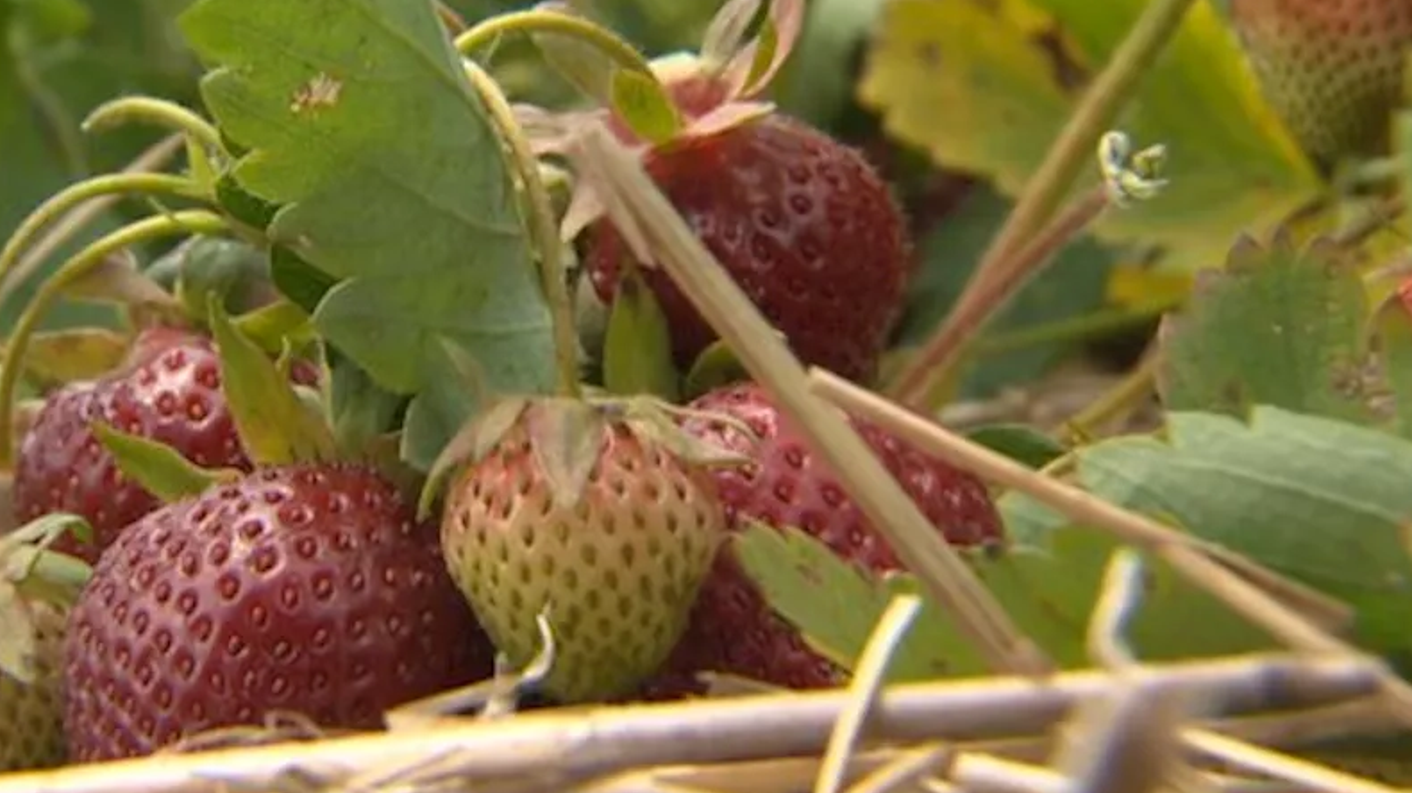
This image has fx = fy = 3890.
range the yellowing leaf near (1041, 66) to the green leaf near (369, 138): 7 inches
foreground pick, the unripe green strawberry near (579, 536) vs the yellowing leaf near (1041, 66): the unripe green strawberry
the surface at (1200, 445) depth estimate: 11 inches
